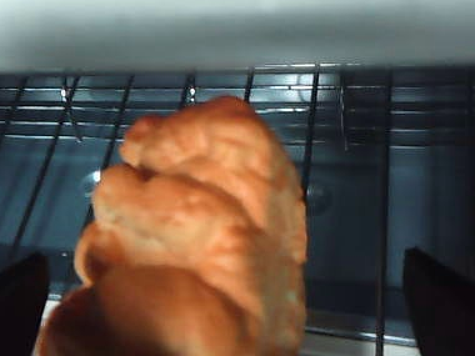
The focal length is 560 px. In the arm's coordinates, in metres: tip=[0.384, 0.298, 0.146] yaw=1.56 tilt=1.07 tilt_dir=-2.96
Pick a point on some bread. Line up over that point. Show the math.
Bread: pixel (178, 336)
Where the gripper would land: (229, 269)
Gap right in the picture ≈ -0.002 m
Gap up in the picture ≈ -0.022 m
Picture right, in the arm's axes = (cos(yaw), sin(yaw)) = (cos(1.56), sin(1.56)) = (0.011, 1.000)
Picture up, in the arm's axes = (-sin(yaw), cos(yaw)) = (-1.000, 0.011)
Move = gap right · picture right + gap up · picture up = -0.002 · (0.011, 1.000) + (-0.022) · (-1.000, 0.011) = (0.022, -0.002) m
Goal = tip + move = (0.384, 0.298) + (0.022, -0.002) = (0.406, 0.296) m
Distance to move = √(0.022² + (-0.002)²) = 0.022 m
Lined up before the move (within 0.02 m)? 0.022 ≥ 0.02, so no
